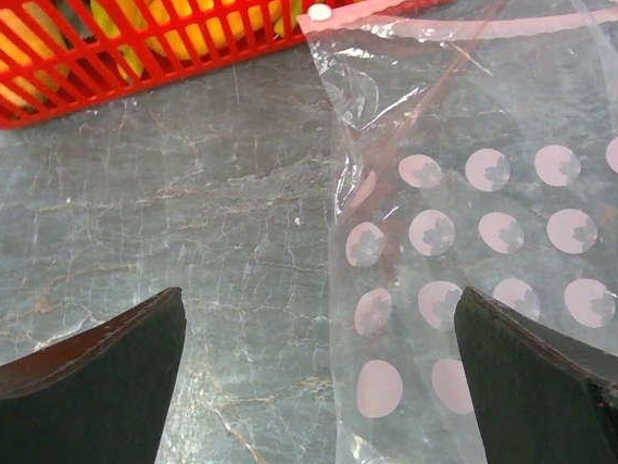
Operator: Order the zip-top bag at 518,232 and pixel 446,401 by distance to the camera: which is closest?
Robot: Pixel 446,401.
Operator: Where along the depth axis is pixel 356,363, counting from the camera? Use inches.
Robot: About 9.0 in.
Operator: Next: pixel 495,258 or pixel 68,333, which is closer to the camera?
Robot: Pixel 495,258.
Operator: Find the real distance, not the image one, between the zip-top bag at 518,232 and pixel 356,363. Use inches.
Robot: About 4.5 in.
